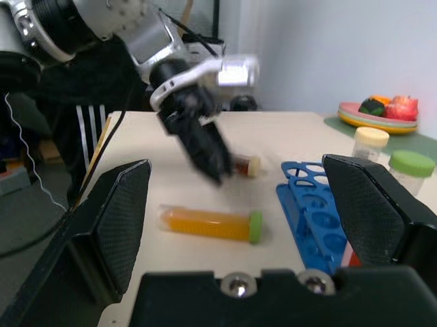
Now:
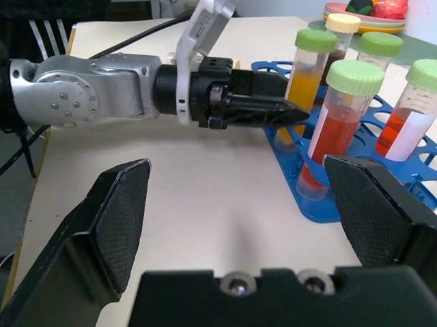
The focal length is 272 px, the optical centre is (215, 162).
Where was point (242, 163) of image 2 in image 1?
hidden
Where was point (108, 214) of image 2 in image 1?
on the gripper
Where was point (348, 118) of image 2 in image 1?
hidden
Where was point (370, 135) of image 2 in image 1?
hidden
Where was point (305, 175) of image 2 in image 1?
hidden
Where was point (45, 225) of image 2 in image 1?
out of view
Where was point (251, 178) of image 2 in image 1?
hidden
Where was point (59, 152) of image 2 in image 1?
hidden
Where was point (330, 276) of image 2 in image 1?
on the gripper
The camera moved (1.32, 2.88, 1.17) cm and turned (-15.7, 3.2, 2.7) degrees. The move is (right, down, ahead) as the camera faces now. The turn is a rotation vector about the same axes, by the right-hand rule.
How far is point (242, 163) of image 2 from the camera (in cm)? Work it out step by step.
In image 1: hidden, so can't triangulate
Depth by eye ≈ 27.5 cm
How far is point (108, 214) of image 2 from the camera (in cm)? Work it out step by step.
In image 1: it moves with the camera, so can't triangulate
Depth by eye ≈ 6.7 cm
